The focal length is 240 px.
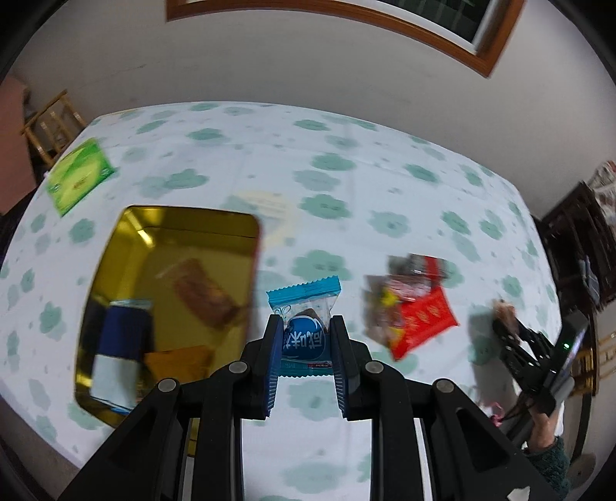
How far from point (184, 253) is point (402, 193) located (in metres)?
0.338

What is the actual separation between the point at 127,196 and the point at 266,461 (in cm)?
39.6

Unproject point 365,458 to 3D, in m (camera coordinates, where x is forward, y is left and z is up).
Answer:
(0.183, -0.062, -0.209)

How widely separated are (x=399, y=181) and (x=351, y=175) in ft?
0.290

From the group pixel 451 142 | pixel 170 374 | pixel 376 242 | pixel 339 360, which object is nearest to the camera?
pixel 339 360

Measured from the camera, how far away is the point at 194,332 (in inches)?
8.69

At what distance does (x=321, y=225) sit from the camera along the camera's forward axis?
11.94 inches

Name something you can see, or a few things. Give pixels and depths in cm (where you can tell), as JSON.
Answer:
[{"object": "open gold-lined toffee tin", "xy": [127, 247], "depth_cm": 23.2}, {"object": "green tissue pack", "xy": [79, 175]}, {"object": "blue snack packet", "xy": [305, 320], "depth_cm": 11.4}]

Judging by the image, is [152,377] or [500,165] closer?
[152,377]

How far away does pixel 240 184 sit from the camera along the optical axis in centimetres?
31.5

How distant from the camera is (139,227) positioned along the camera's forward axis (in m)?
0.245

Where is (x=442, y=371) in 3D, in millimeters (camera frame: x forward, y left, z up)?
(237, -167, -136)

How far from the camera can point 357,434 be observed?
0.196 metres

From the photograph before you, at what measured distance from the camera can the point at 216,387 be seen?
6.4 cm

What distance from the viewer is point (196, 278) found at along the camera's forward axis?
0.246 m

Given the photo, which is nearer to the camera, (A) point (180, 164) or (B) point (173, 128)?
(A) point (180, 164)

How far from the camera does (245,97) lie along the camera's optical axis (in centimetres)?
93.6

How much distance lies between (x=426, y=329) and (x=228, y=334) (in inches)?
8.66
